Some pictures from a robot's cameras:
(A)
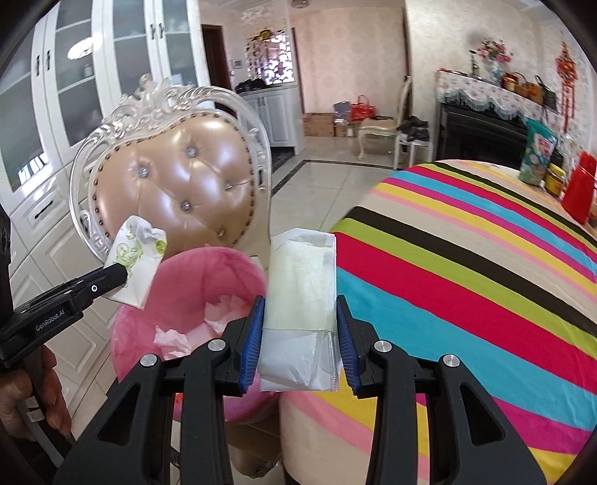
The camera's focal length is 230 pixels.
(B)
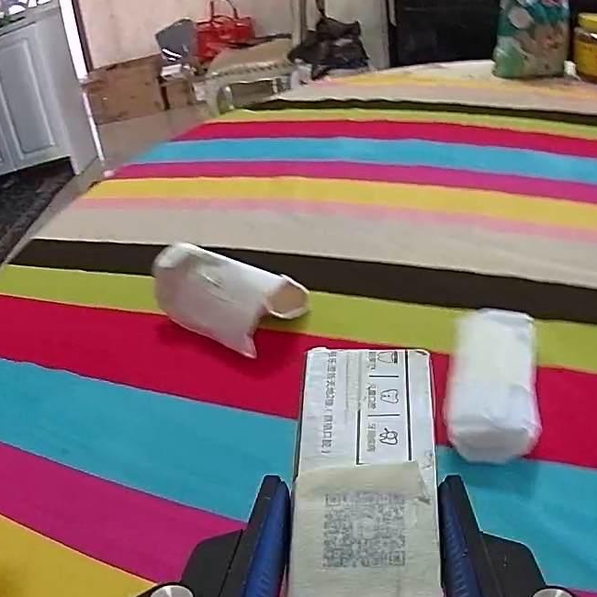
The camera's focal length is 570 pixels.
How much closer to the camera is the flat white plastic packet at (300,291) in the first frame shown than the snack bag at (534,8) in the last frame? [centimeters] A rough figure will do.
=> 56 cm
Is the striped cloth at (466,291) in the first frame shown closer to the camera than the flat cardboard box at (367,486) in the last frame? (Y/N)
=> N
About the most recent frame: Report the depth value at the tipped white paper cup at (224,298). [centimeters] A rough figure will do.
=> 32 cm
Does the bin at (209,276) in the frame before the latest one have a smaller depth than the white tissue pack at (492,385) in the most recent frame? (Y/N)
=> N
